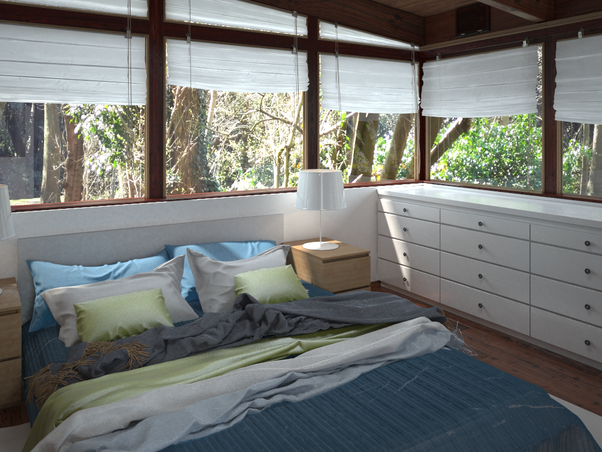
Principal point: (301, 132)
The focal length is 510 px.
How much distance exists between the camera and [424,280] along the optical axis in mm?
4169

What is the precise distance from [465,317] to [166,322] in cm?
227

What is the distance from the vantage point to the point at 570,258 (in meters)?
3.14

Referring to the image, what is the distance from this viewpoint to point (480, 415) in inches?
79.0

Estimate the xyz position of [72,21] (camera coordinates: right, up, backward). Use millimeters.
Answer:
(-1536, 748, -3450)

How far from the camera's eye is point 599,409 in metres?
2.59

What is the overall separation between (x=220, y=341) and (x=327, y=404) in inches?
24.5

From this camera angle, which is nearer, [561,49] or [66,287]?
[66,287]

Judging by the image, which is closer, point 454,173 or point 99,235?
point 99,235

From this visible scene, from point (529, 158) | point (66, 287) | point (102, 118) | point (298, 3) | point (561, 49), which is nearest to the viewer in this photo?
point (66, 287)

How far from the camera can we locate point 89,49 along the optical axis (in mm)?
3489

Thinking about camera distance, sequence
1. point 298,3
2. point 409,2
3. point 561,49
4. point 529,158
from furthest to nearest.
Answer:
point 409,2 > point 298,3 > point 529,158 > point 561,49

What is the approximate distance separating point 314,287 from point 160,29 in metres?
2.17

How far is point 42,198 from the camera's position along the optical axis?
132 inches

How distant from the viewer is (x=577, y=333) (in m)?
3.10

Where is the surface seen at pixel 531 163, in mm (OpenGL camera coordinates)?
(1866, -251, -4148)

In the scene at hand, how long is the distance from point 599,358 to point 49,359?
302 centimetres

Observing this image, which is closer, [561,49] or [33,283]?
[33,283]

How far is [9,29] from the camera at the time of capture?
3.24 m

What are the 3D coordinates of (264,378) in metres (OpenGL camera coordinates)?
(-0.15, -1.02, -2.14)

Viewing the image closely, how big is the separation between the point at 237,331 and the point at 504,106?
2915 millimetres

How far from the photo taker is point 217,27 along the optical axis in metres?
3.99

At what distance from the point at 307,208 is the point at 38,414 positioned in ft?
7.10
